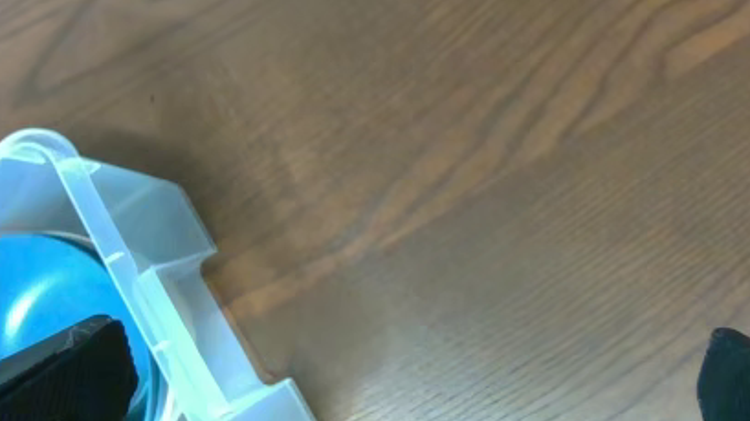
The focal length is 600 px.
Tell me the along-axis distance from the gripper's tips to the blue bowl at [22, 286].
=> approx. 24.5 cm
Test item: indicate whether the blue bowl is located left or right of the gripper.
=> left
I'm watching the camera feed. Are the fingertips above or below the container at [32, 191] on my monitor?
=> below
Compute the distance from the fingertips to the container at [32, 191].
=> approx. 34.0 cm
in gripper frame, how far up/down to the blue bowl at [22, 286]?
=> down by 17.0 cm
